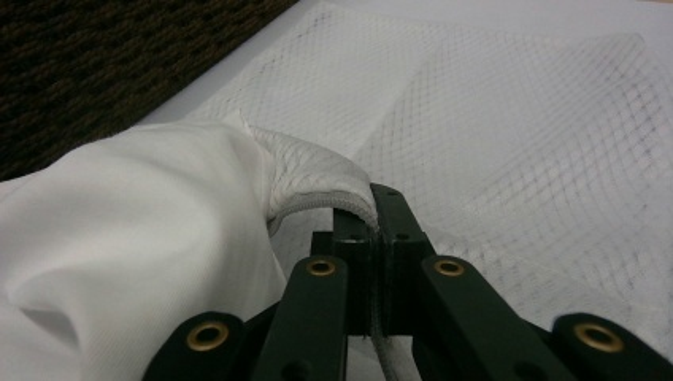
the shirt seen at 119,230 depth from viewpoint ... 8.0 centimetres.
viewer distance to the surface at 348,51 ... 28.1 centimetres.
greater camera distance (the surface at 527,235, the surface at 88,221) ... The surface at 527,235.
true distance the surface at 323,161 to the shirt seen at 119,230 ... 5.8 centimetres.
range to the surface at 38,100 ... 20.1 centimetres.
